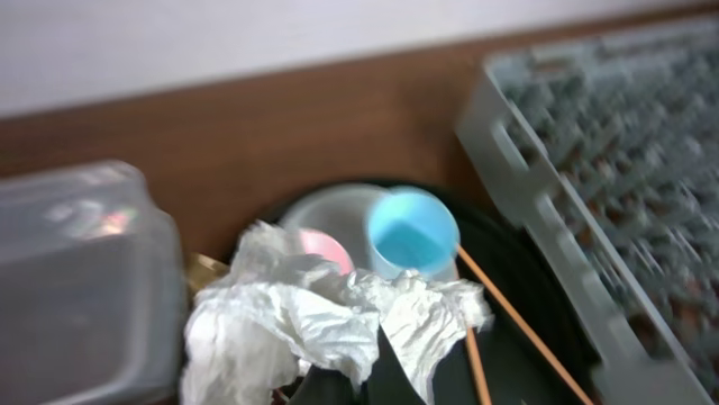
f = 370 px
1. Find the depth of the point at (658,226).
15.8 in.
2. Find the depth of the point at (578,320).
13.3 in.
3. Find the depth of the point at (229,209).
15.8 in.
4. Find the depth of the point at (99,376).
12.3 in.
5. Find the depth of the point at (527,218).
14.7 in.
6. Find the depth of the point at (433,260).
12.1 in.
